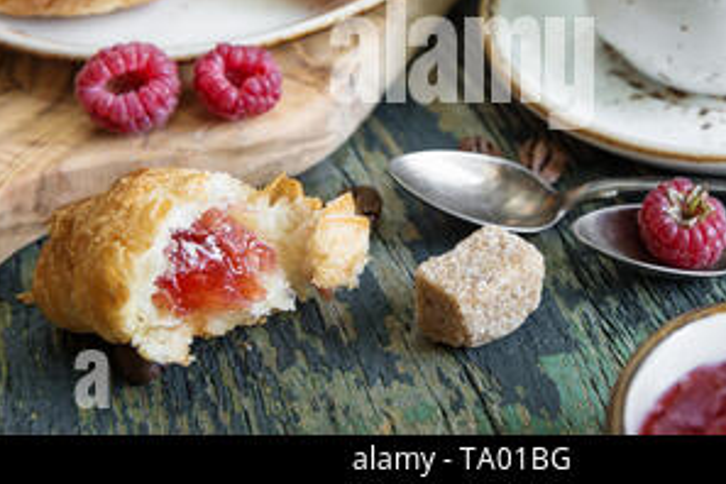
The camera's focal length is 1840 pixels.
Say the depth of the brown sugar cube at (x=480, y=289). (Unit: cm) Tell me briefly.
The z-distance from the camera to the brown sugar cube at (x=480, y=289) is 39.7 cm.
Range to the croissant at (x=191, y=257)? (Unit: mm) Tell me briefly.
Looking through the camera, the croissant at (x=191, y=257) is about 401 mm away.
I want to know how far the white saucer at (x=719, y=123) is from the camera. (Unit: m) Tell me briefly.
From the lens, the white saucer at (x=719, y=123) is about 0.448 m away.
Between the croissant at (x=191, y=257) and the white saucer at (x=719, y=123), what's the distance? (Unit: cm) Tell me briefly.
The croissant at (x=191, y=257) and the white saucer at (x=719, y=123) sit about 13.4 cm from each other.
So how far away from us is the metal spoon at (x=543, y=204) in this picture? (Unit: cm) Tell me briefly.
From the lens, the metal spoon at (x=543, y=204) is about 43.6 cm away.
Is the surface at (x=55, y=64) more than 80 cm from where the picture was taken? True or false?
False.
